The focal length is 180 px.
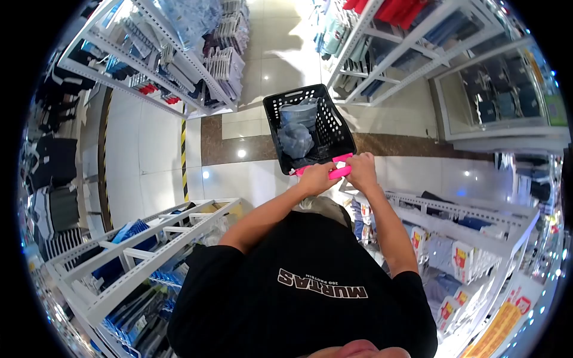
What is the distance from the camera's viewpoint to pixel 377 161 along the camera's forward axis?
5.496 feet

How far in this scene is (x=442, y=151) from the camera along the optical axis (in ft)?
5.802

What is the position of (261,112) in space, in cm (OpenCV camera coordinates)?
(-32.5, -69.5, 148.0)

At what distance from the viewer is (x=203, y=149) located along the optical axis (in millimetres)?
1483

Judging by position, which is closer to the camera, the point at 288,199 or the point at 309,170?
the point at 288,199

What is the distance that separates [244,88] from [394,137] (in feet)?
4.899

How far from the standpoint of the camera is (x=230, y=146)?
151.6 cm

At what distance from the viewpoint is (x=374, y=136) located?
158.1 cm

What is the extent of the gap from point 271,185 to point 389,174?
1.143 metres

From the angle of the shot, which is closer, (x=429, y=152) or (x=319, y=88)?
(x=319, y=88)

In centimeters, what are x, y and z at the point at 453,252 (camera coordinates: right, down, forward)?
(40.8, 16.0, 33.0)

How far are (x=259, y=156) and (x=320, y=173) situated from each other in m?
1.161

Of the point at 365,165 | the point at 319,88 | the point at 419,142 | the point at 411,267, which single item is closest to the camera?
the point at 411,267

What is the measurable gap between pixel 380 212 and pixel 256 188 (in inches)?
49.15

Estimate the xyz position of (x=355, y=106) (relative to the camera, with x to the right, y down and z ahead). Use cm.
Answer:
(53.4, -79.0, 151.3)

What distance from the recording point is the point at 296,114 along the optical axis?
119.3 centimetres

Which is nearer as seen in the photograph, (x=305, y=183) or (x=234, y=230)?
(x=234, y=230)

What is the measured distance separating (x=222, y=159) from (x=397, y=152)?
1.705 metres

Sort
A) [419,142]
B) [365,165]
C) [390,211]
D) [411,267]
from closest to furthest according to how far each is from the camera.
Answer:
[411,267] → [390,211] → [365,165] → [419,142]

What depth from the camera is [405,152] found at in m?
1.674

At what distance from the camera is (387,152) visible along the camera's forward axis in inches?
64.17

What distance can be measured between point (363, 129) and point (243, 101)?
1.130 m

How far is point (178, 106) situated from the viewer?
1.467 meters
